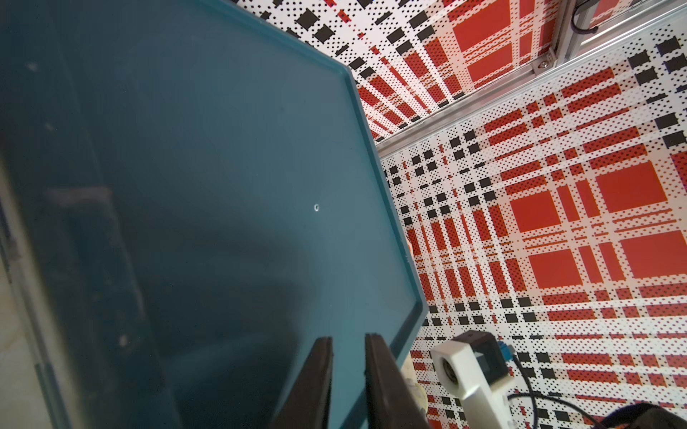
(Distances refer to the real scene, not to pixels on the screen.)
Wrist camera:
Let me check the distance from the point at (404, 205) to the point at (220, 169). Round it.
62 cm.
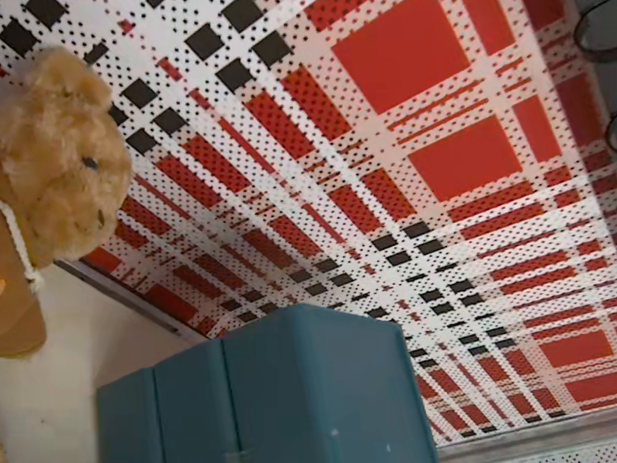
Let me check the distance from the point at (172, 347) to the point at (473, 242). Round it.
33 cm.
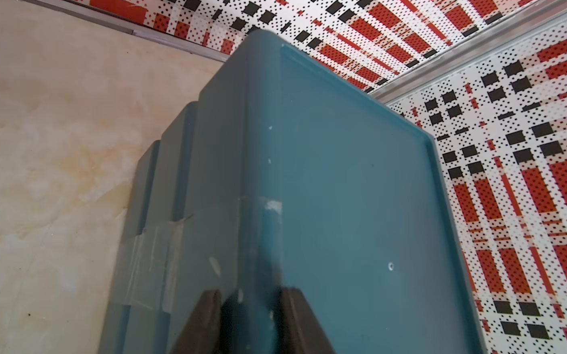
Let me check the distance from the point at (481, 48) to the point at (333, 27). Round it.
29 cm.
